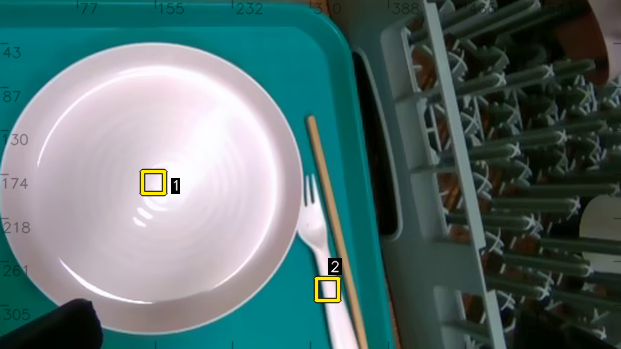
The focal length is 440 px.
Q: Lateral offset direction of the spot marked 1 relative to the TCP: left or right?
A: Left
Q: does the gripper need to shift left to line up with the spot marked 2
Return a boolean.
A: False
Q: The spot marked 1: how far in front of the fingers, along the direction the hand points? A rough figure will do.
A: 0.19 m
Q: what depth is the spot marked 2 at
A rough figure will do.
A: 0.33 m
